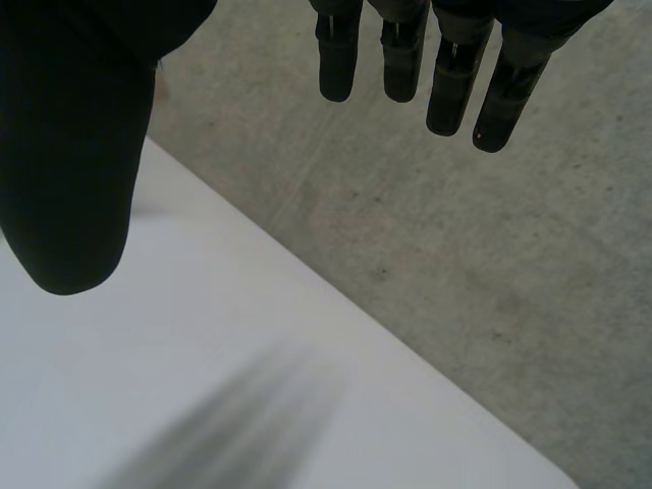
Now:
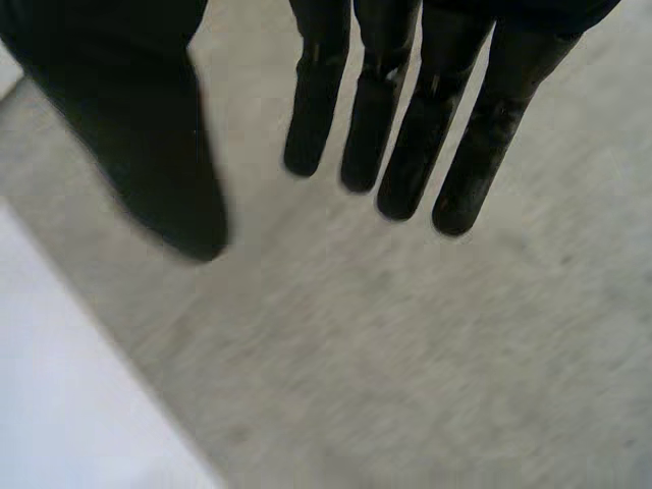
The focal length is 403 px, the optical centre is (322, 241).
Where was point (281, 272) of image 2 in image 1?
[394, 114]
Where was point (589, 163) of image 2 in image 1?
out of view
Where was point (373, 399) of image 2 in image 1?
[510, 217]
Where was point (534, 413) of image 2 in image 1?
out of view
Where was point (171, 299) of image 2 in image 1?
[291, 166]
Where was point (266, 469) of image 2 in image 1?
[413, 298]
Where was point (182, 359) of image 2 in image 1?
[315, 218]
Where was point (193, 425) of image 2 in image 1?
[337, 274]
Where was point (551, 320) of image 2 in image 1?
out of view
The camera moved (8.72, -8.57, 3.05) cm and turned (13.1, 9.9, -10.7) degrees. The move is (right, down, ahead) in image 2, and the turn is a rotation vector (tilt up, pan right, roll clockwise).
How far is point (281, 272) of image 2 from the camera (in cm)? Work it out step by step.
In image 1: (394, 114)
Lens distortion: small
With the camera's turn undone = (394, 114) rotated by (-13.1, -9.9, 10.7) degrees = (335, 219)
Disparity in x = 335 - 281 = 54 px
Pixels from centre = 335 - 322 = 13 px
Depth = (focal length × move right - pixels from centre × move ahead) / disparity = (403 × 8.72 - 13 × 3.05) / 54 = (3514.16 - 39.65) / 54 = 3474.51 / 54 = 64.3 cm
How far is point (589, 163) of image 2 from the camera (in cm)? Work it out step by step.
In image 1: out of view, so can't triangulate
Estimated depth ≈ 57.1 cm
